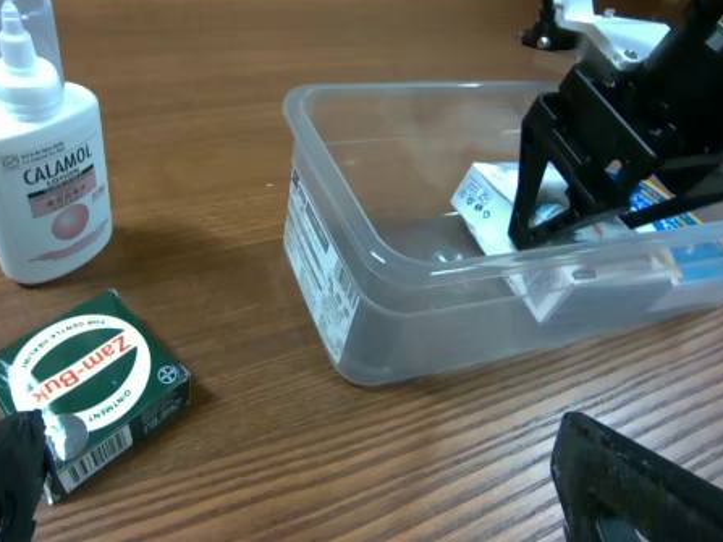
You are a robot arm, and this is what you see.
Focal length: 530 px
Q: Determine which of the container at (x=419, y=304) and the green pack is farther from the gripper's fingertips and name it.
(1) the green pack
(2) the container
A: 1
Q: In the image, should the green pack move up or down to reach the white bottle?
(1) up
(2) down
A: 1
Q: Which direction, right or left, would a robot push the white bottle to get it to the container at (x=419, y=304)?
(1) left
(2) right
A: 2
